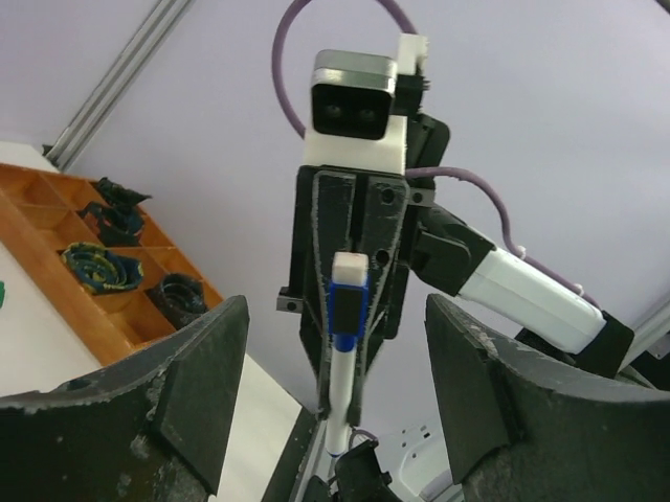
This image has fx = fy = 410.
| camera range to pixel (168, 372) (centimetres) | 8.1 |
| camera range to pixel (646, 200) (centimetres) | 69.4 |
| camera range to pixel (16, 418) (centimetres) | 4.3 |
